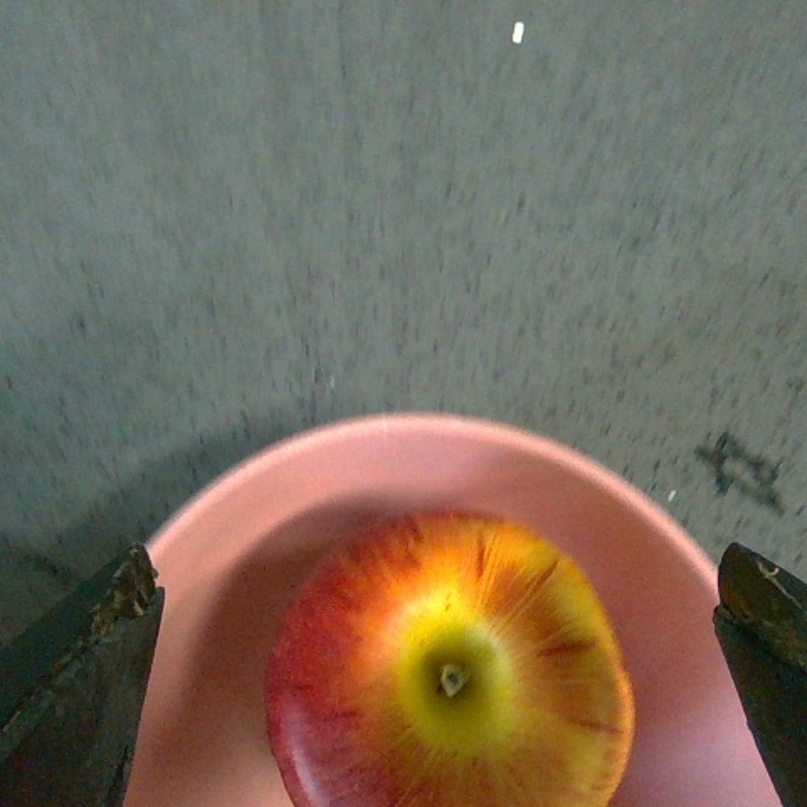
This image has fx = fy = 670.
Is the apple seen at (449,671) less than 6 centimetres from the gripper's fingertips? Return a boolean. True
